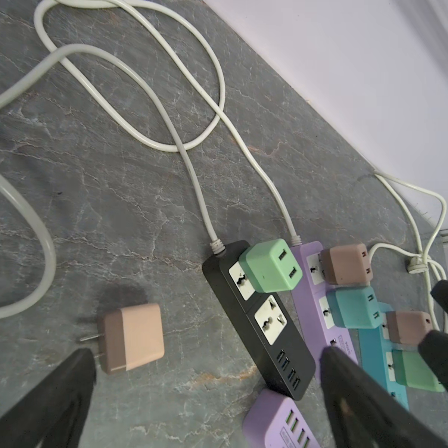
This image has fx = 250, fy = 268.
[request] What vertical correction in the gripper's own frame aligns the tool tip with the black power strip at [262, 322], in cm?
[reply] down 11 cm
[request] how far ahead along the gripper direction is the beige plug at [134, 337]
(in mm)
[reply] around 74 mm
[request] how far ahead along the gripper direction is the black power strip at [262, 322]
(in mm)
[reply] around 122 mm
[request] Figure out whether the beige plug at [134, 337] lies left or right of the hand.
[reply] left
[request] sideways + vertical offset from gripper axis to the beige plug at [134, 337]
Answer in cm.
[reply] left 5 cm, down 7 cm
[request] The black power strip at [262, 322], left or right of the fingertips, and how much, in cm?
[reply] right 6 cm
